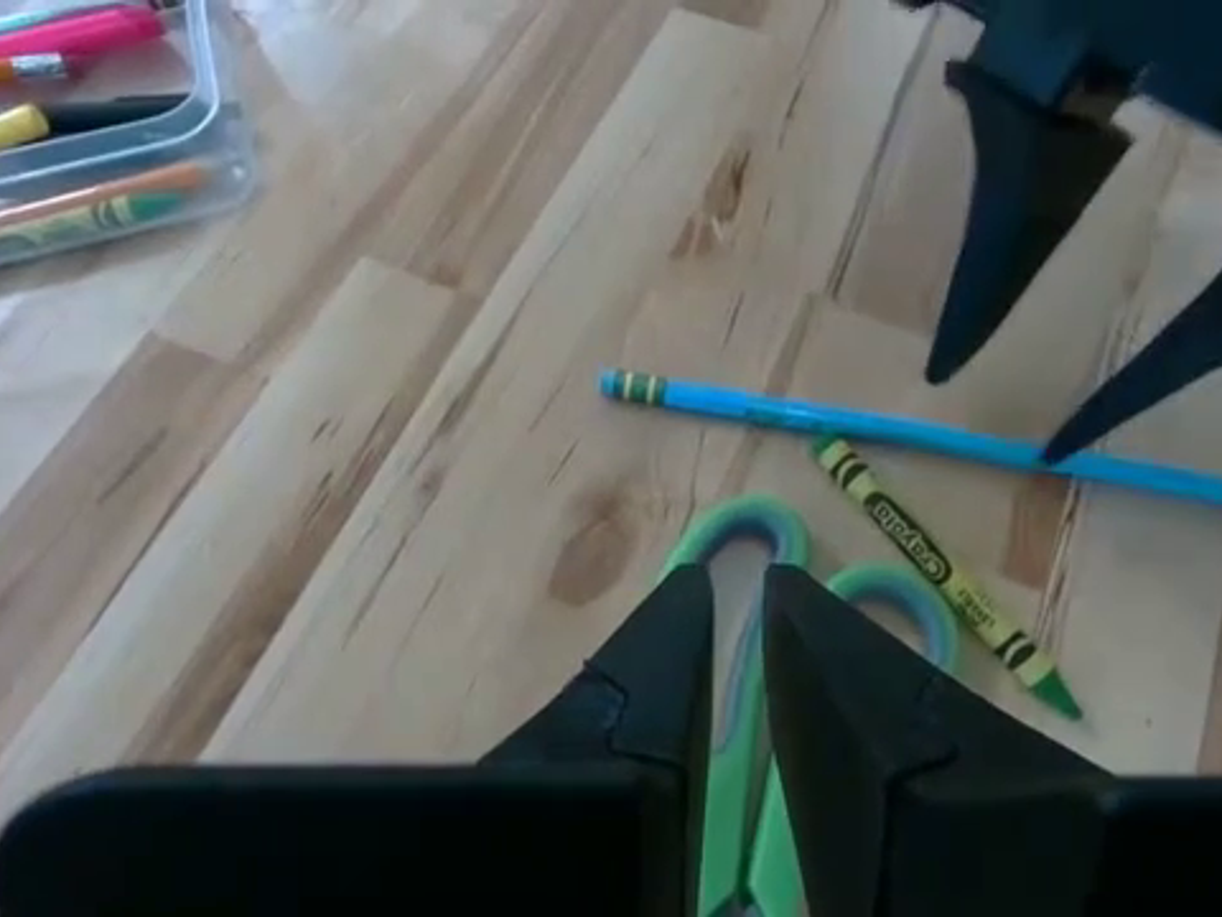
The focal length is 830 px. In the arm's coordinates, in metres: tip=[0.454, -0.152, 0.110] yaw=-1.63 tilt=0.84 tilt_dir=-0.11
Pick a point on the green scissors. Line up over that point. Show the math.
Green scissors: pixel (752, 862)
Where the gripper would land: (695, 741)
Error right in the picture ≈ 0.012 m
Error up in the picture ≈ -0.026 m
Picture right, in the arm's axes = (cos(yaw), sin(yaw)) = (cos(-1.63), sin(-1.63)) = (-0.059, -0.998)
Picture up, in the arm's axes = (-sin(yaw), cos(yaw)) = (0.998, -0.059)
Move = error right × picture right + error up × picture up = 0.012 × (-0.059, -0.998) + (-0.026) × (0.998, -0.059) = (-0.027, -0.010) m
New position = tip + move = (0.454, -0.152) + (-0.027, -0.010) = (0.427, -0.162) m
Distance to move = √((-0.027)² + (-0.010)²) = 0.029 m
Lined up already (within 0.02 m)? 0.029 ≥ 0.02, so no
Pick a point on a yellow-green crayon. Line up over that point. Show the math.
Yellow-green crayon: pixel (843, 462)
Where the gripper would land: (695, 741)
Error right in the picture ≈ 0.040 m
Error up in the picture ≈ 0.070 m
Picture right, in the arm's axes = (cos(yaw), sin(yaw)) = (cos(-1.63), sin(-1.63)) = (-0.059, -0.998)
Picture up, in the arm's axes = (-sin(yaw), cos(yaw)) = (0.998, -0.059)
Move = error right × picture right + error up × picture up = 0.040 × (-0.059, -0.998) + 0.070 × (0.998, -0.059) = (0.068, -0.044) m
New position = tip + move = (0.454, -0.152) + (0.068, -0.044) = (0.522, -0.196) m
Distance to move = √(0.068² + (-0.044)²) = 0.081 m
Lined up already (within 0.02 m)? 0.081 ≥ 0.02, so no
